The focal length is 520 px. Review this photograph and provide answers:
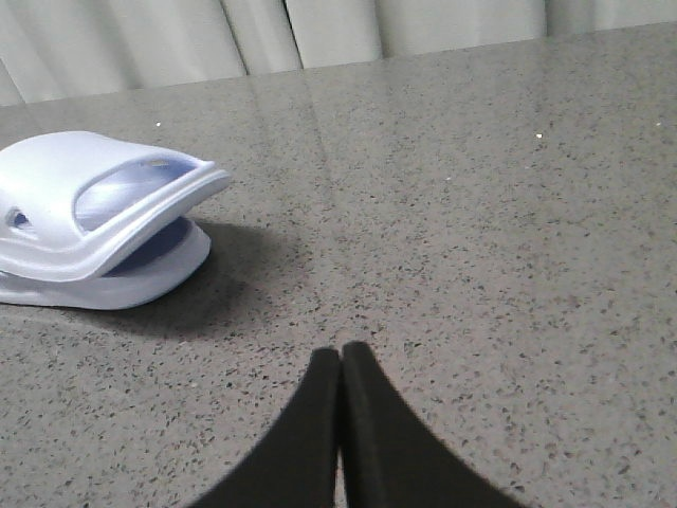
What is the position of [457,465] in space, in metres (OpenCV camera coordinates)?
(0.015, 0.030, 0.070)

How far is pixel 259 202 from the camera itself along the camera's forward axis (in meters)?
0.376

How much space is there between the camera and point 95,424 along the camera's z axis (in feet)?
0.794

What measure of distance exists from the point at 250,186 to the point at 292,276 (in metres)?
0.126

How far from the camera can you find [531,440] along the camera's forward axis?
190 millimetres

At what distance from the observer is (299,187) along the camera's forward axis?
0.380 m

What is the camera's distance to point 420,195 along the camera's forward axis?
33.7 cm

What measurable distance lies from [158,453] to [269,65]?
0.495 m

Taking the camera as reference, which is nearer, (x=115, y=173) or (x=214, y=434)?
(x=214, y=434)

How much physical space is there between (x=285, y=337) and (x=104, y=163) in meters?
0.132

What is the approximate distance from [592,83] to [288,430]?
0.419m

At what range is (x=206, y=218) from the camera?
1.227 ft

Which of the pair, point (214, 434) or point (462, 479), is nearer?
point (462, 479)

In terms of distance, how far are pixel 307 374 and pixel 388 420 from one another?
0.075 ft

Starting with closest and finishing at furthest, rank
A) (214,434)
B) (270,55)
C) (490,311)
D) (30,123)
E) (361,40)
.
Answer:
(214,434), (490,311), (361,40), (270,55), (30,123)

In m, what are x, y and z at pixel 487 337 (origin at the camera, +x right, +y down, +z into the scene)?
(0.065, 0.042, 0.232)

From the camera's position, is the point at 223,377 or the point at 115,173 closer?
the point at 223,377

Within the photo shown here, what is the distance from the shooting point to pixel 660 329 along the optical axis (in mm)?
216

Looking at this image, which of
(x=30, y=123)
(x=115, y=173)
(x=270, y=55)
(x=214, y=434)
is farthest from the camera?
(x=30, y=123)

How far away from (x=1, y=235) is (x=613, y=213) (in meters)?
0.328

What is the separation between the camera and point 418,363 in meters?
0.229

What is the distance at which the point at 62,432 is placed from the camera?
243 mm

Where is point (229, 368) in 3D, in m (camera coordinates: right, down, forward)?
(-0.055, 0.061, 0.251)
